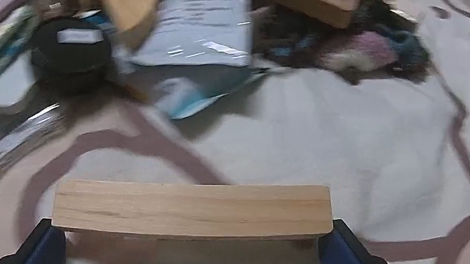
Input: Scanning this image left to right, as in English, would you reach the wooden block @ <148, 210> before or after the centre?
Output: Before
Input: Is the strip of image to the left of the wooden block @ <148, 210> narrower than the strip to its right?
Output: Yes
